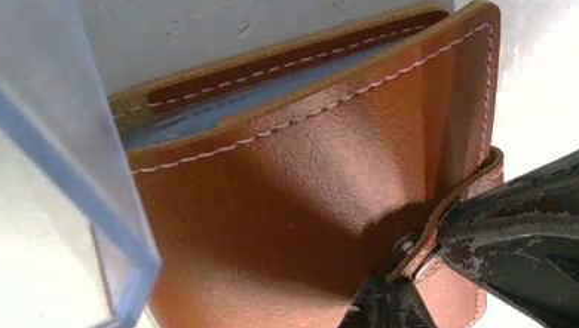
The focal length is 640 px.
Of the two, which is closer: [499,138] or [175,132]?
[175,132]

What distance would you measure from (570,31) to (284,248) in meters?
0.080

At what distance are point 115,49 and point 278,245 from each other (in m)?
0.047

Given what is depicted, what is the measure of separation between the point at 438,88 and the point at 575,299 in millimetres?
48

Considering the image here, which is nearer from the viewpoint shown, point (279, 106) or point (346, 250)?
point (279, 106)

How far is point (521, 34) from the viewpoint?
134 mm

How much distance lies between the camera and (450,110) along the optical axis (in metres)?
0.127

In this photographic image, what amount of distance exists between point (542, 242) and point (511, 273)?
0.016m

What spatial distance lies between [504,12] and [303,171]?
0.053m

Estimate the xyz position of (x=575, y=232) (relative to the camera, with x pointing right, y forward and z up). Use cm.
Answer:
(4.5, 9.4, -1.1)

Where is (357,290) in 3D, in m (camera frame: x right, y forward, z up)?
(0.016, 0.145, -0.029)

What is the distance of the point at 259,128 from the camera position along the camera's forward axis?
11.1 centimetres

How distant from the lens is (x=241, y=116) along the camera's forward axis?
0.362 ft

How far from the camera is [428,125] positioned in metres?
0.126

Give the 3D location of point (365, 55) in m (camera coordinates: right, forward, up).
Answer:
(0.014, 0.119, 0.020)

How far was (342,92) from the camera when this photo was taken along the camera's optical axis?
0.372 feet

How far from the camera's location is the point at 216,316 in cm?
13.4

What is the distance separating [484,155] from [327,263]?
0.044 metres

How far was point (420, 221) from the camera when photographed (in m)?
0.141

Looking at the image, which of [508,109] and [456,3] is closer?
[456,3]

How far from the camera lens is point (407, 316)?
11.3cm
